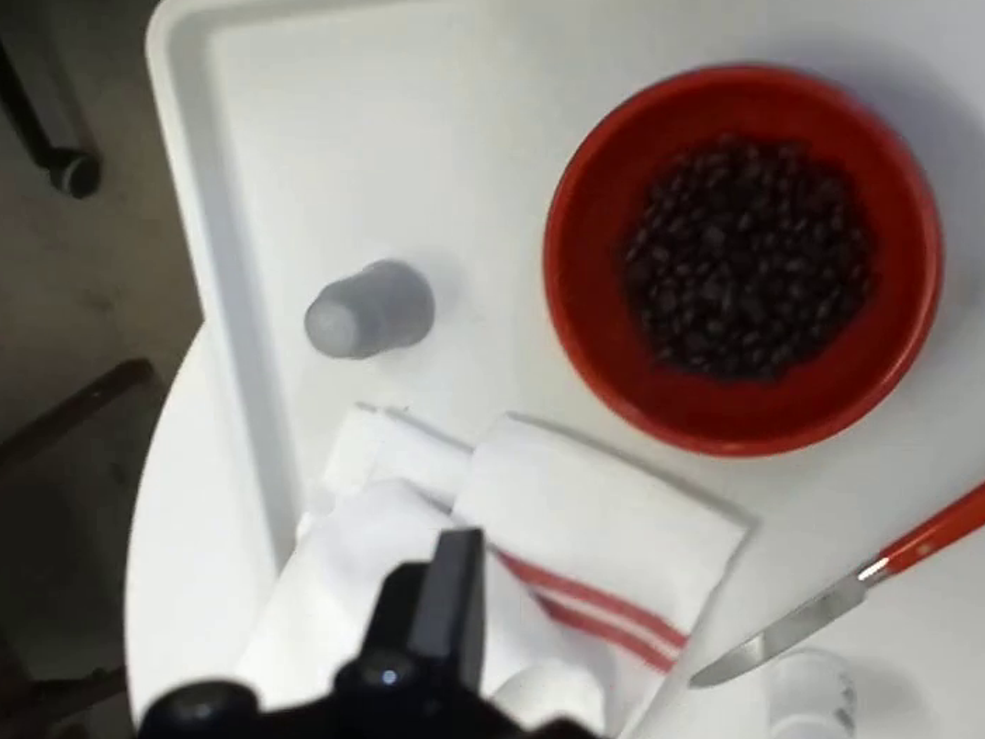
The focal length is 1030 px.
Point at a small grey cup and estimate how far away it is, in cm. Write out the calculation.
Location: (368, 309)
Endpoints: (359, 272), (379, 352)
Size in pixels = √((379 − 359)² + (352 − 272)²) = 82 px
True size ≈ 3.9 cm
Depth = focal length × true size ÷ size in pixels = 1030 × 3.9 ÷ 82 = 49.0 cm
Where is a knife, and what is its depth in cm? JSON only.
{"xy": [878, 571], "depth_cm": 50.5}
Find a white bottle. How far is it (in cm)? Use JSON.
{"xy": [811, 710], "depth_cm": 50.2}
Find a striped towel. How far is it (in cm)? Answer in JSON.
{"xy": [593, 507], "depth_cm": 53.0}
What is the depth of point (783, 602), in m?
0.53
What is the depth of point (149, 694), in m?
0.69
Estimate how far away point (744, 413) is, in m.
0.46
